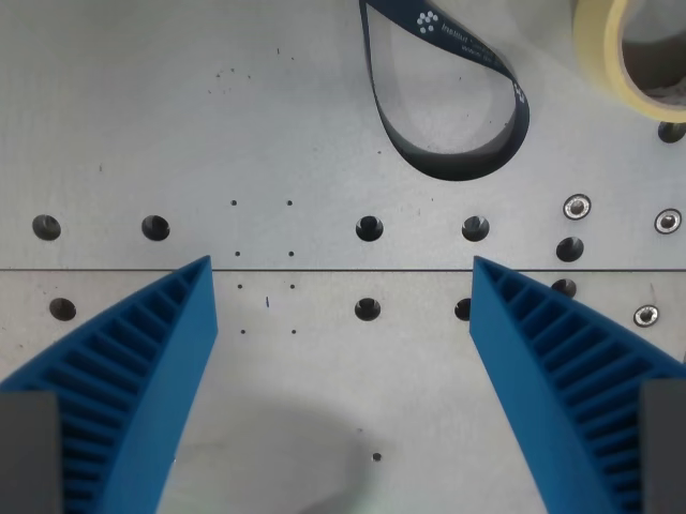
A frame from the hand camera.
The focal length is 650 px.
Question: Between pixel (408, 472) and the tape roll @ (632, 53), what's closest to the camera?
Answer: the tape roll @ (632, 53)

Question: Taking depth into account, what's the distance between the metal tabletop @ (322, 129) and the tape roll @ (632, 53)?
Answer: 19.1cm

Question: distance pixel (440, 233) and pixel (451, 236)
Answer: 0.8cm

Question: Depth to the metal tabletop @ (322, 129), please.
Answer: 40.6cm

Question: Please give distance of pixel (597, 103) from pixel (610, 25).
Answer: 6.7cm

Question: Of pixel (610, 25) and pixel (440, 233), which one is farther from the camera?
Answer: pixel (440, 233)

